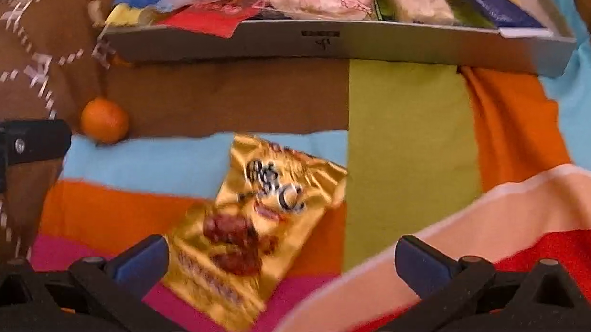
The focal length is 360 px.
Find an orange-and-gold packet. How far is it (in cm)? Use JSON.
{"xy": [234, 246], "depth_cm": 17.5}
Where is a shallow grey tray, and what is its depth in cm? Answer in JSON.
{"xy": [468, 46], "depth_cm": 19.3}
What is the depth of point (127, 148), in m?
0.23
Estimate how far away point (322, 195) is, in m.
0.18
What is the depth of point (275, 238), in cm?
17.5
